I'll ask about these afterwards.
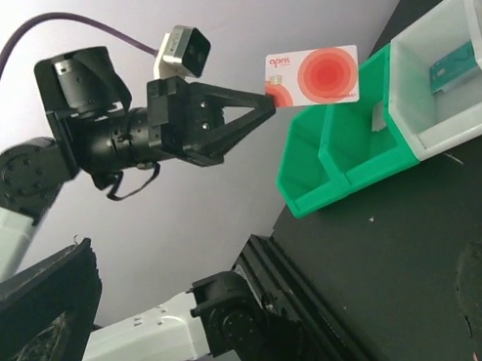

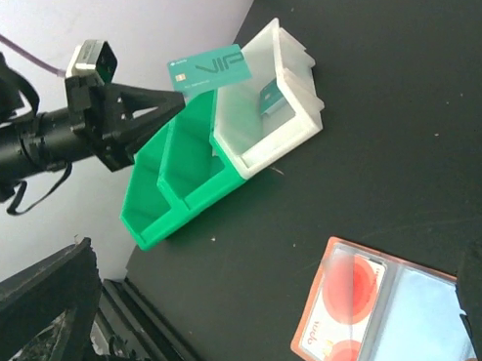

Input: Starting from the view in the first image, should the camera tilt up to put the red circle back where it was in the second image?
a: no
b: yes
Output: b
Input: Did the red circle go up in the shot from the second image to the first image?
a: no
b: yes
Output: b
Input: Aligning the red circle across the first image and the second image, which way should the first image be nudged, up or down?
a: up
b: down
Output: b
